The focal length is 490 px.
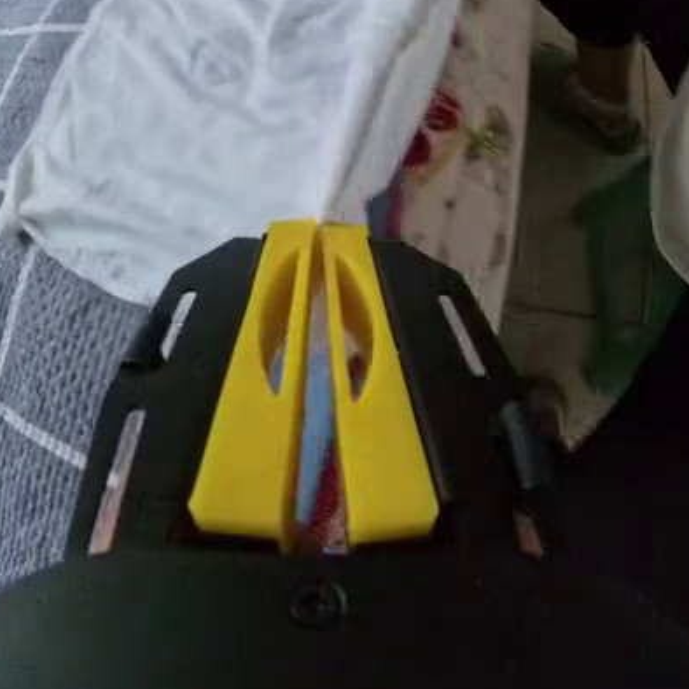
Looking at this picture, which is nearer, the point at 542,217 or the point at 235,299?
the point at 235,299

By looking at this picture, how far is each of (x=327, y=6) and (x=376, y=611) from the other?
0.363 meters

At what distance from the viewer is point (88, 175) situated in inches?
12.76

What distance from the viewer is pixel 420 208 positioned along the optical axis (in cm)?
27.7

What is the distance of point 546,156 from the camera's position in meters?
0.702

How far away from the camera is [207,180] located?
301 mm

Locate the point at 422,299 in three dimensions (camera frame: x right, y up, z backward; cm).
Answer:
(1.6, 0.9, -9.8)

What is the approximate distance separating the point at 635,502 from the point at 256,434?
308 mm

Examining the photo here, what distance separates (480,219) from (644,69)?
25.72 inches

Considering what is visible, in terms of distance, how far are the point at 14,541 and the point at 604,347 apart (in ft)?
2.334

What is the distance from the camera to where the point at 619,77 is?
0.526m

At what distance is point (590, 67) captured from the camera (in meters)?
0.532

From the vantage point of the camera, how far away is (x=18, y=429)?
0.315 meters

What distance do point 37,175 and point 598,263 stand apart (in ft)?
2.300

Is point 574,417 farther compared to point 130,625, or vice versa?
point 574,417

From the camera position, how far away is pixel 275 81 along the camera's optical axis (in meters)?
0.298

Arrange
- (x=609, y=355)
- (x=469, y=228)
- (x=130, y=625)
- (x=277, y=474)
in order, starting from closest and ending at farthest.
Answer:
1. (x=130, y=625)
2. (x=277, y=474)
3. (x=469, y=228)
4. (x=609, y=355)

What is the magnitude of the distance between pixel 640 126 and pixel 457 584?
0.804m

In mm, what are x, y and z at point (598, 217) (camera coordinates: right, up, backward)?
(364, 164, -629)

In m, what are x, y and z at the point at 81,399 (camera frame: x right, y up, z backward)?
(-0.174, -0.044, -0.305)

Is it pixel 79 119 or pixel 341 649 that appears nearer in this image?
pixel 341 649

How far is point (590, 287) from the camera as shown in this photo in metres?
0.688

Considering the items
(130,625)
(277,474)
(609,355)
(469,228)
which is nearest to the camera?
(130,625)
